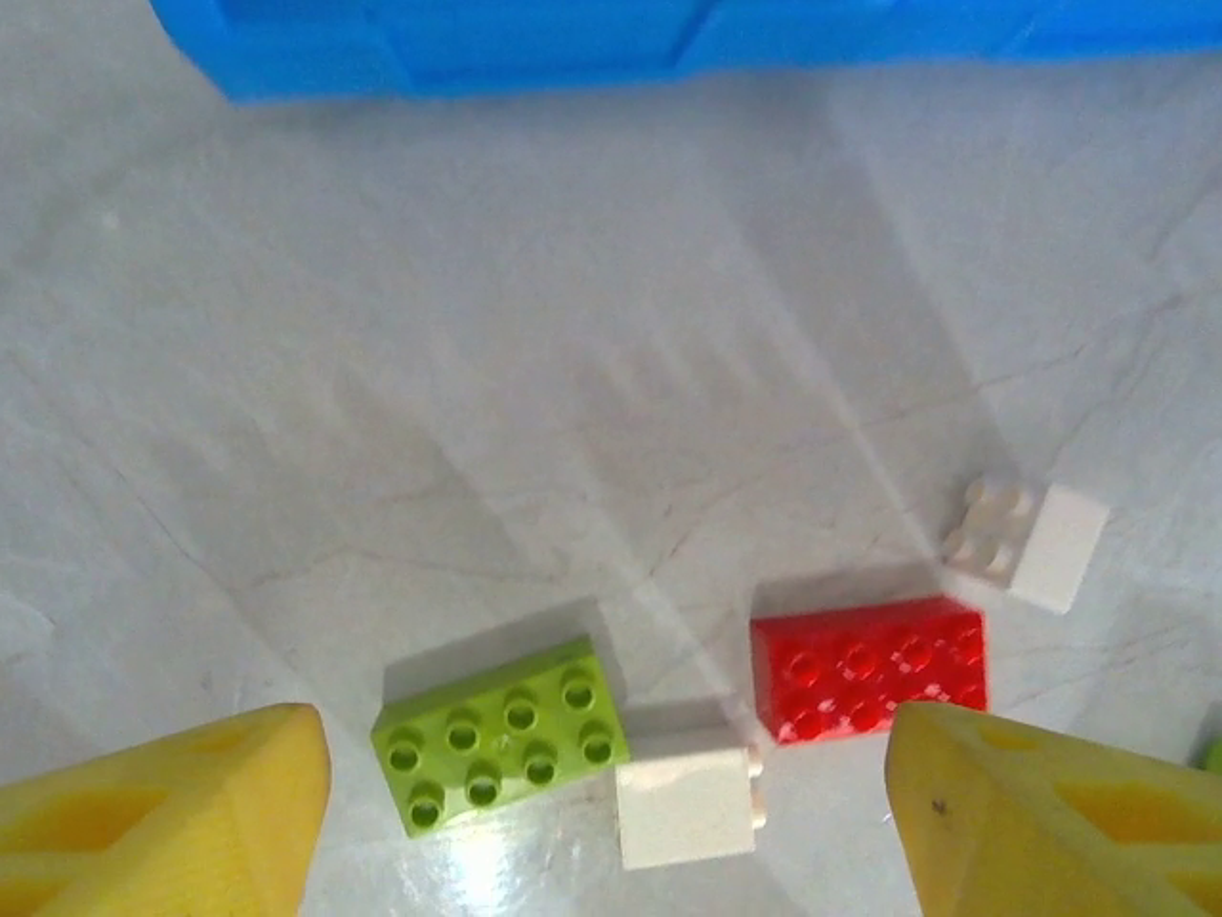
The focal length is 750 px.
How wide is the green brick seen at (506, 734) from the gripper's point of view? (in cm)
3.4cm
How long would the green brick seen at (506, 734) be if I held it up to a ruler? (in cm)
6.3cm
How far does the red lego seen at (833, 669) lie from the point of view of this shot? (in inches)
8.1in
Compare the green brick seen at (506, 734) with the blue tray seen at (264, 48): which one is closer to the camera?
the blue tray
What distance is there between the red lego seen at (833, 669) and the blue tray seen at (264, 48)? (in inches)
8.0in
